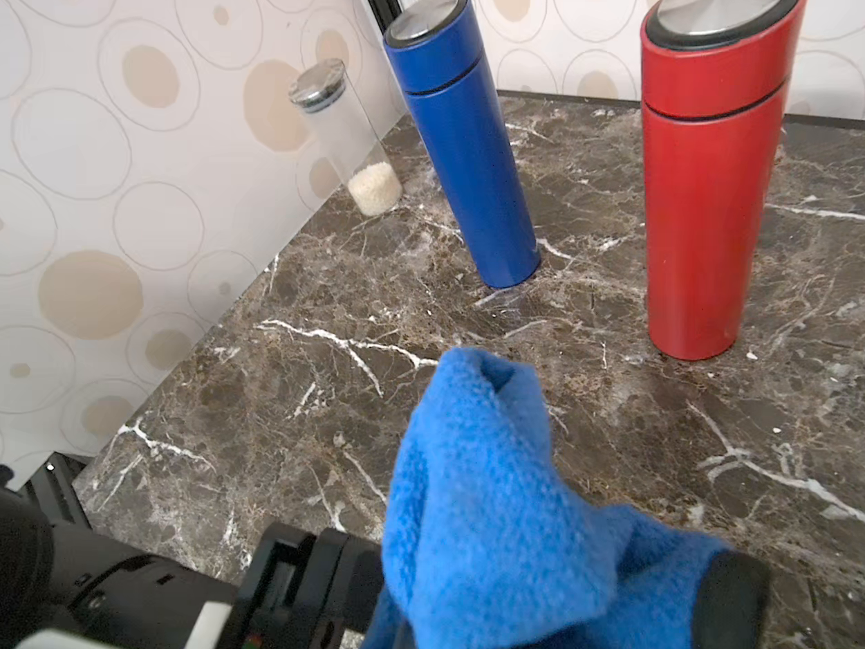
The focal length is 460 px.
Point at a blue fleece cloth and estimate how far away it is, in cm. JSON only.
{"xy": [556, 578], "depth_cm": 7.3}
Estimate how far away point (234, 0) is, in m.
0.566
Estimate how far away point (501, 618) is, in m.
0.073
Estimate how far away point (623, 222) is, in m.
0.453
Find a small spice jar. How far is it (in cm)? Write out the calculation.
Pixel: (325, 97)
Opposite edges: (324, 149), (372, 127)
Size in pixels = √((372 − 324)² + (149 − 127)²) = 53 px
Real size ≈ 6.0 cm
Distance from the camera = focal length × real size ÷ size in pixels = 460 × 6.0 ÷ 53 = 52.1 cm
